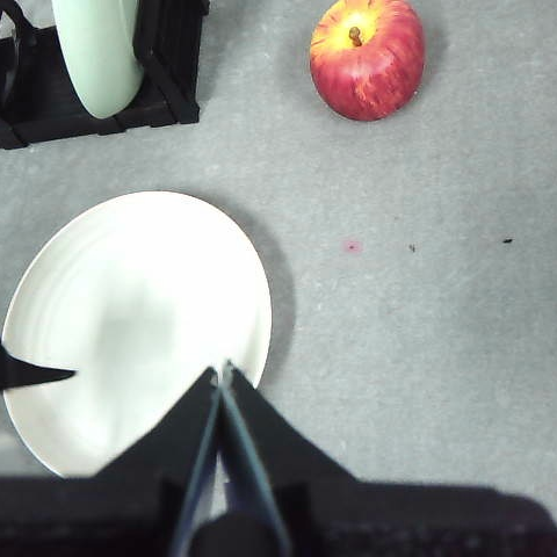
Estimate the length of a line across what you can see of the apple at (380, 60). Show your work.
Actual size ≈ 6.9 cm
Opposite edges: (310, 60), (424, 60)
Size in the image = 424 − 310 = 114 px
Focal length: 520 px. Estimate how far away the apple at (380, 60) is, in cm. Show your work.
Distance from the camera = focal length × actual size ÷ size in the image = 520 × 6.9 ÷ 114 = 31.5 cm
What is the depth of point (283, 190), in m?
0.37
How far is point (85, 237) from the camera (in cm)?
39.7
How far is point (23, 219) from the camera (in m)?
0.45
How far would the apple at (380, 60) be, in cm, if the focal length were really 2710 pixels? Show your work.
Distance from the camera = focal length × actual size ÷ size in the image = 2710 × 6.9 ÷ 114 = 164.0 cm
